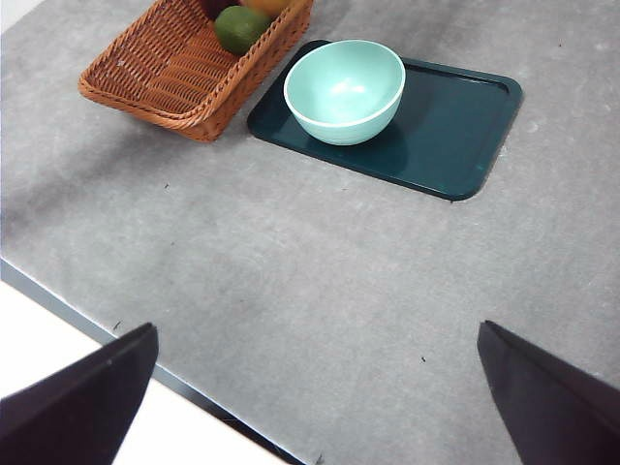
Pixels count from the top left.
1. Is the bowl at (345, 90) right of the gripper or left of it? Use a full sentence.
The lateral correction needed for the bowl at (345, 90) is to the right.
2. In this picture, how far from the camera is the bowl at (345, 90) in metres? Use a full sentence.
From the look of it, the bowl at (345, 90) is 0.482 metres from the camera.
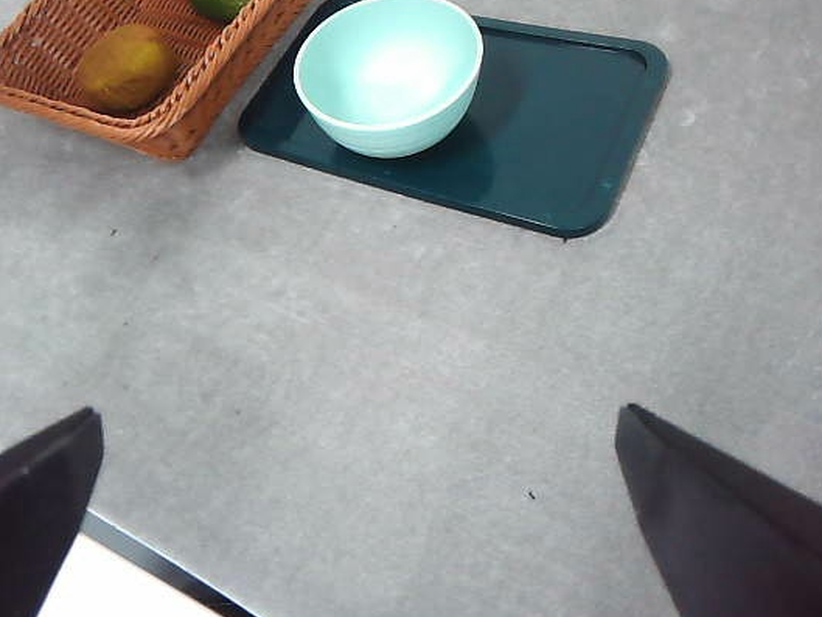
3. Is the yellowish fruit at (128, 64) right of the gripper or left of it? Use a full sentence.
The lateral correction needed for the yellowish fruit at (128, 64) is to the left.
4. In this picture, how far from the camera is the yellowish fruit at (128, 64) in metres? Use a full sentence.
From the look of it, the yellowish fruit at (128, 64) is 0.501 metres from the camera.
